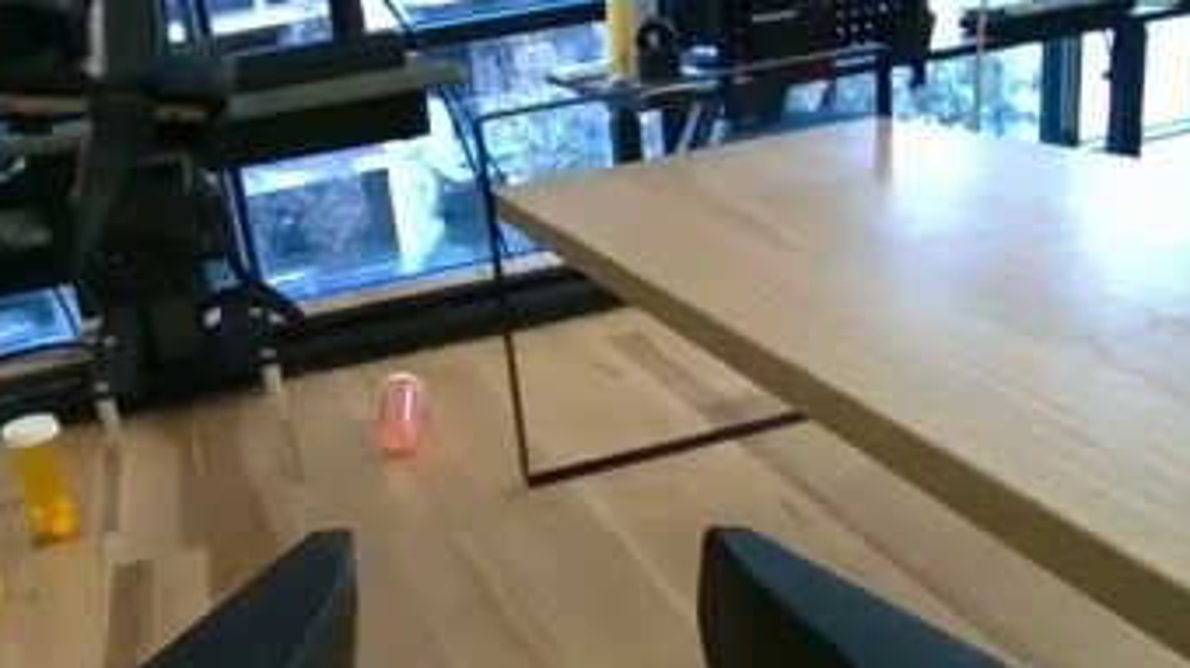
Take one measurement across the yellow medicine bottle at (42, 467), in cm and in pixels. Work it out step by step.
True size ≈ 6.4 cm
Endpoints: (26, 417), (66, 537)
Size in pixels = √((66 − 26)² + (537 − 417)²) = 126 px
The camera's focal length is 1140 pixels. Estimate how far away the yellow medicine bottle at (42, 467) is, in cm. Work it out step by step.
Distance from the camera = focal length × true size ÷ size in pixels = 1140 × 6.4 ÷ 126 = 57.9 cm
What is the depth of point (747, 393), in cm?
63.5
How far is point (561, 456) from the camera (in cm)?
58.9
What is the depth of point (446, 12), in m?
3.49
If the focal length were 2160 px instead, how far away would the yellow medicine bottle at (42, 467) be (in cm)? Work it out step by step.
Distance from the camera = focal length × true size ÷ size in pixels = 2160 × 6.4 ÷ 126 = 109.7 cm
